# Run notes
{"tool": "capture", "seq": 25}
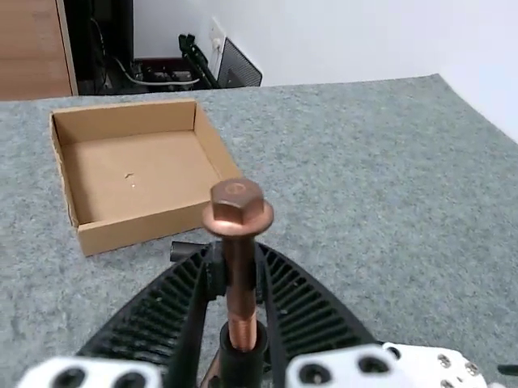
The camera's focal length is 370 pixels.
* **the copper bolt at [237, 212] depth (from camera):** 11.0 centimeters.
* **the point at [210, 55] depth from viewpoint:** 153.3 centimeters.
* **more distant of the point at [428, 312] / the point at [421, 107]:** The point at [421, 107].
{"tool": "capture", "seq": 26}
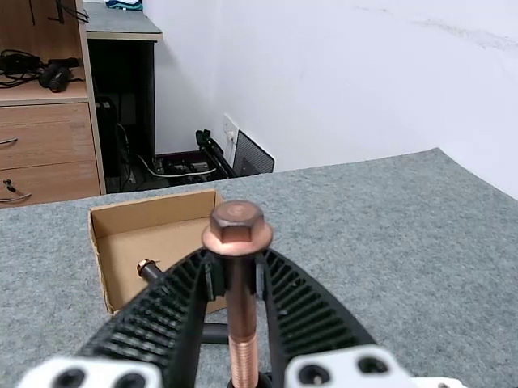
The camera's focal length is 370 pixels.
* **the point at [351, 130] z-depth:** 92.6 centimeters.
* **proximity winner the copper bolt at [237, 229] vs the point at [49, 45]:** The copper bolt at [237, 229].
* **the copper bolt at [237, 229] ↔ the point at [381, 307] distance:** 33.2 centimeters.
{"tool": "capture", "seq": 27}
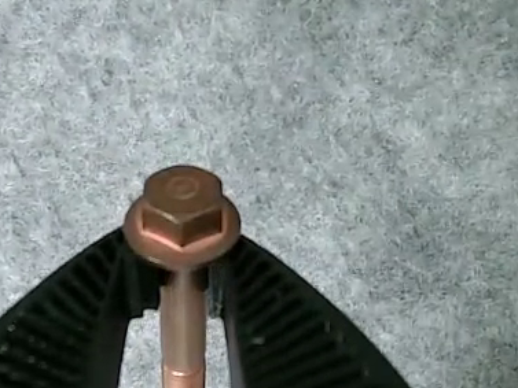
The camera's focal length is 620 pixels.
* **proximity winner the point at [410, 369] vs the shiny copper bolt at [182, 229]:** The shiny copper bolt at [182, 229].
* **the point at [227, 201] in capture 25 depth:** 11.1 centimeters.
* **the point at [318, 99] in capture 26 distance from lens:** 101.5 centimeters.
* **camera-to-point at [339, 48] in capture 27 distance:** 19.4 centimeters.
